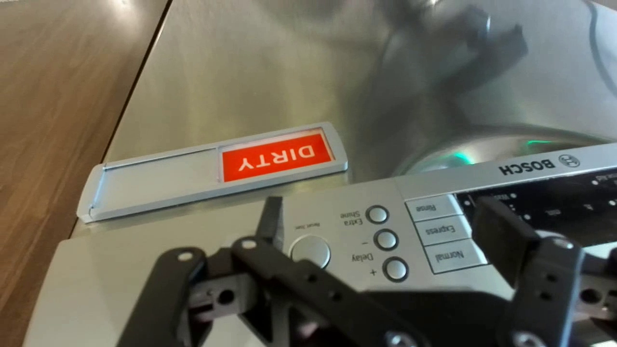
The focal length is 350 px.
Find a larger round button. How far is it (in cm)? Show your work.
Position in the image: (311, 250)
Edges: (293, 245), (330, 255)
Apparent size = √((330 - 293)² + (255 - 245)²) = 38 px
Real size ≈ 2.1 cm
Depth = focal length · real size / apparent size = 350 · 2.1 / 38 = 19.3 cm
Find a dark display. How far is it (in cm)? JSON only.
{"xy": [569, 207], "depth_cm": 19.9}
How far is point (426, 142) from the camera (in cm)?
25.6
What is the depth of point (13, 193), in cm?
26.9
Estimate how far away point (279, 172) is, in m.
0.23
